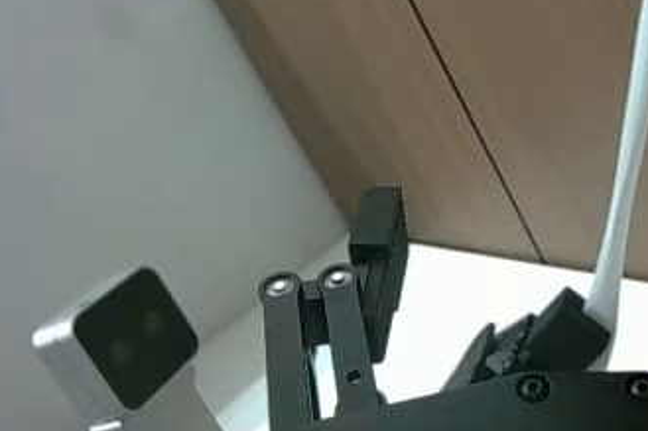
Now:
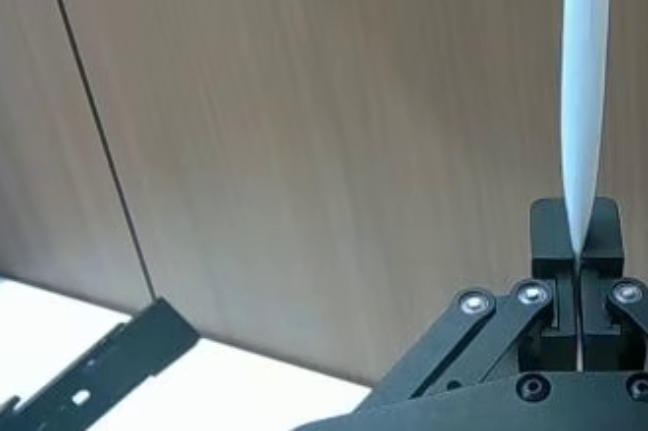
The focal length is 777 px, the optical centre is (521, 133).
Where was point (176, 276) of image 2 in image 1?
[552, 225]
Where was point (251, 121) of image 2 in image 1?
[597, 67]
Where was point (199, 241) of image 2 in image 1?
[568, 187]
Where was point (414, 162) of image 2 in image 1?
out of view
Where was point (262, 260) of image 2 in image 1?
[631, 196]
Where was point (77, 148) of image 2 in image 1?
[447, 124]
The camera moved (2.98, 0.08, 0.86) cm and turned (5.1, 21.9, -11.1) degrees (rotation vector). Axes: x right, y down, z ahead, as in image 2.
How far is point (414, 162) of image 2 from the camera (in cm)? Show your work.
Same point in image 1: out of view, so can't triangulate
Depth by eye ≈ 42.8 cm
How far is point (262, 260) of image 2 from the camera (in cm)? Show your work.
Same point in image 1: (631, 196)
Lens distortion: small
Corrected for the turn = (631, 196) rotated by (-5.1, -21.9, 11.1) degrees = (309, 260)
Parallax in x = 309 - 262 = 47 px
Pixels from centre = 309 - 521 = -212 px
Depth = (focal length · move right - pixels from centre · move ahead) / parallax = (777 · 2.98 - (-212) · 0.86) / 47 = (2315.46 - (-182.32)) / 47 = 2497.78 / 47 = 53.1 cm
